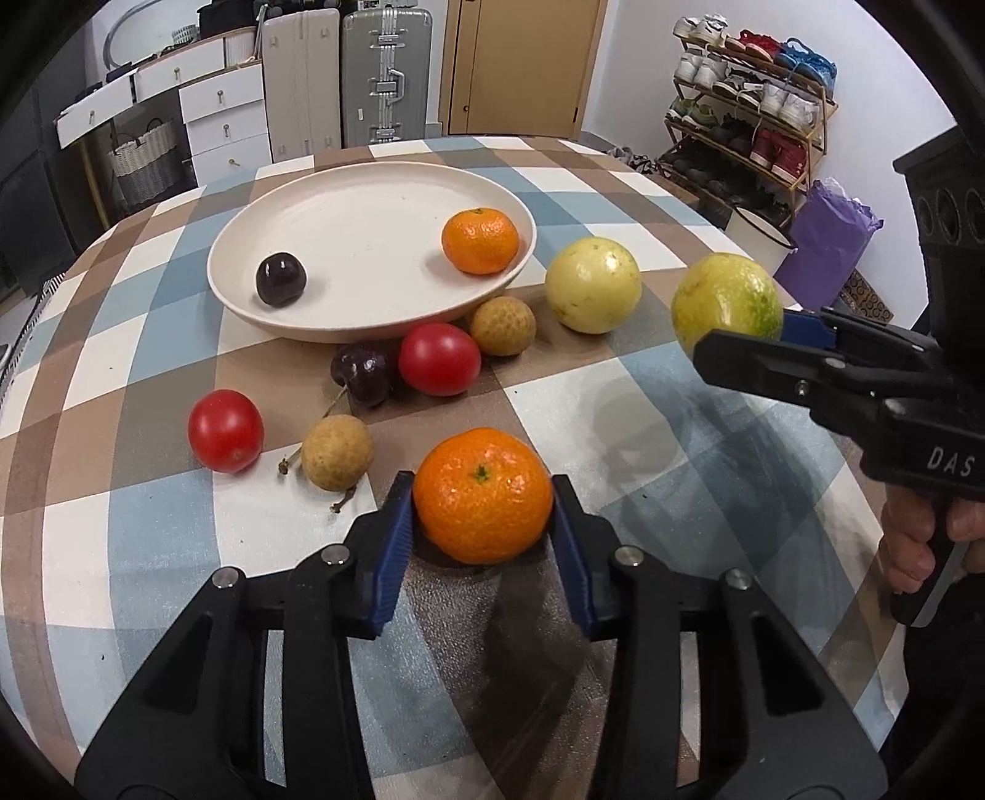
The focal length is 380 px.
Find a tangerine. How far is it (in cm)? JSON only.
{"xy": [481, 242], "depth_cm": 18.9}
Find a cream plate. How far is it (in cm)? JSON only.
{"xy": [370, 185], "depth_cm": 26.5}
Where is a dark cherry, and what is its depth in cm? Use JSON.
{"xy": [362, 376], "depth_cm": 14.2}
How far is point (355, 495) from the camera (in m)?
0.131
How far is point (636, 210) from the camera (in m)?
0.325
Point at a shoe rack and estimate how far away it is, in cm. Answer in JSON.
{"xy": [751, 117], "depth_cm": 94.2}
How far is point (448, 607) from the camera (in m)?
0.110
